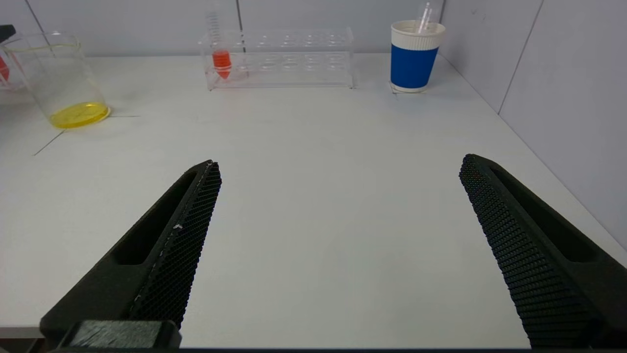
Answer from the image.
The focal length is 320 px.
| real distance the spot at pixel [375, 59] to the spot at pixel [163, 291] | 25 in |
| real distance the spot at pixel [455, 338] to the spot at pixel [192, 214] | 8 in |
| real distance the spot at pixel [487, 132] to the spot at pixel [26, 57] | 22 in |
| which farther the spot at pixel [375, 59] or the spot at pixel [26, 57] | The spot at pixel [375, 59] |
| viewer distance to the spot at pixel [455, 338] | 8 in |
| depth at the spot at pixel [537, 265] | 3 in |
| the spot at pixel [163, 291] z distance from camera | 3 in |
| depth at the spot at pixel [487, 132] | 16 in |
